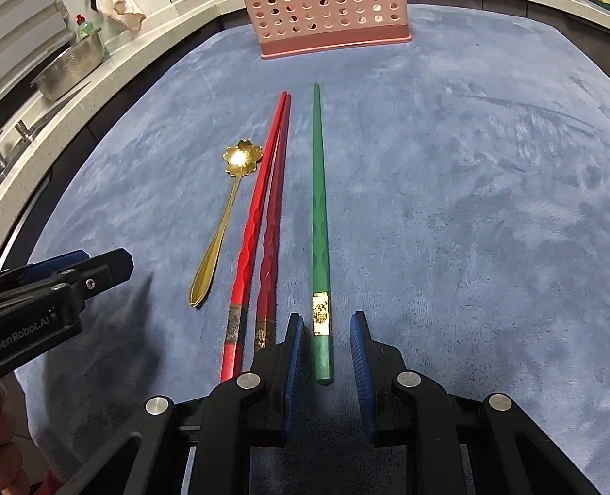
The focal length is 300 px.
i need the depth for the green chopstick @ (320,224)
I need it in cm. -> 15.7
i need the depth for the blue cloth @ (494,215)
I need it in cm. -> 13.5
i need the depth for the spot at pixel (369,198)
I need it in cm. -> 16.2
i need the depth for the gold flower-headed spoon @ (222,219)
I need it in cm. -> 18.2
i need the depth for the spot at pixel (249,174)
I need it in cm. -> 19.8
